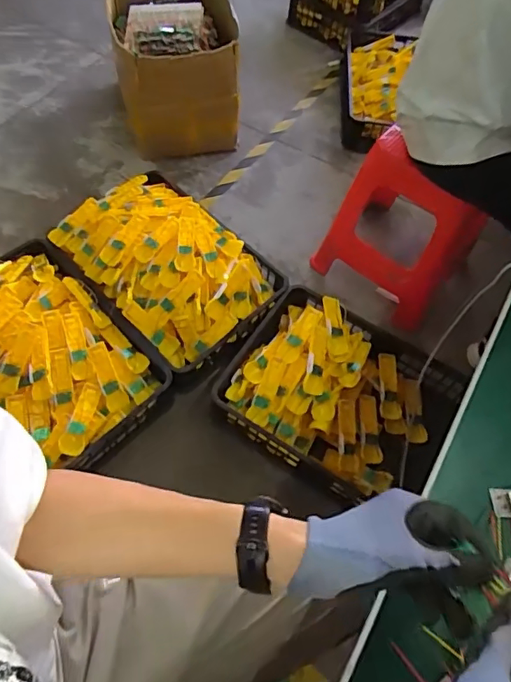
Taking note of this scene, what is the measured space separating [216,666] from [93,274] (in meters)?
0.94

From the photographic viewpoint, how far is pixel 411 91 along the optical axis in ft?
3.17

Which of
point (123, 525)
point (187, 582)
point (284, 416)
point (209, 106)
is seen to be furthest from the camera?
point (209, 106)

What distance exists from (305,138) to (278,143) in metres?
0.11

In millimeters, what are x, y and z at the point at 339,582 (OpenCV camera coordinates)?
(62, 176, 400)

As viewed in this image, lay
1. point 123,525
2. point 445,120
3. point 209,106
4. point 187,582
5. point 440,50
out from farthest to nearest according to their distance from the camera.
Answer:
point 209,106 → point 445,120 → point 440,50 → point 187,582 → point 123,525

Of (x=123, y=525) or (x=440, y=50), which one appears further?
(x=440, y=50)

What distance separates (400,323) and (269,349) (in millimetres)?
446

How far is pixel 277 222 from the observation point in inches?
64.41

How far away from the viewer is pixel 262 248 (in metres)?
1.61

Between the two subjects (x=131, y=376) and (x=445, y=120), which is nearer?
(x=445, y=120)

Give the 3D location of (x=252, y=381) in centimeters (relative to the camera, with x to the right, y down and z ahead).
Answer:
(-0.8, 9.4, 123.8)

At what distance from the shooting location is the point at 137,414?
119.1 cm

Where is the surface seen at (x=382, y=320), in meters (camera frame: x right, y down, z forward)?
(0.371, -0.065, 1.508)

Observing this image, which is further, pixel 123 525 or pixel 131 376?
pixel 131 376

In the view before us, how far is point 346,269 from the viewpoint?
150.0cm

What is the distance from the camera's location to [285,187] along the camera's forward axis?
1.73 meters

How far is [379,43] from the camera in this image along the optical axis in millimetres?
2057

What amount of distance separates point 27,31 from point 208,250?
1.56 m

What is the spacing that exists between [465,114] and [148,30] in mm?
1102

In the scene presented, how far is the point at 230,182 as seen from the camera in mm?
1721

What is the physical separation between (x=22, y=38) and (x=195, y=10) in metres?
0.95

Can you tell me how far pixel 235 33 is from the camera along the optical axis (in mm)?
1582
